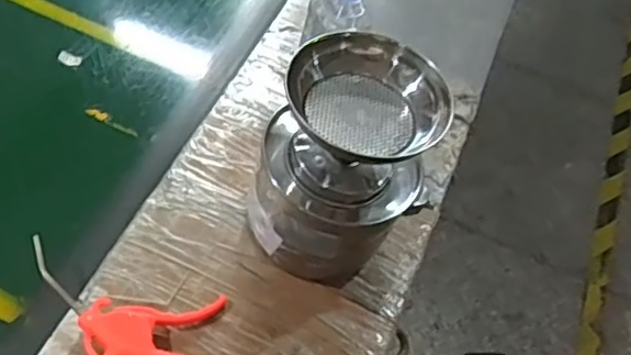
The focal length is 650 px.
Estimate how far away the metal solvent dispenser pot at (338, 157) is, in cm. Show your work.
Edge pixels: (382, 34), (317, 281)
Physical span ≈ 21.8 cm
Span in the image = √((382 - 317)² + (281 - 34)²) = 255 px
Depth = focal length × physical span / span in the image = 650 × 21.8 / 255 = 55.6 cm
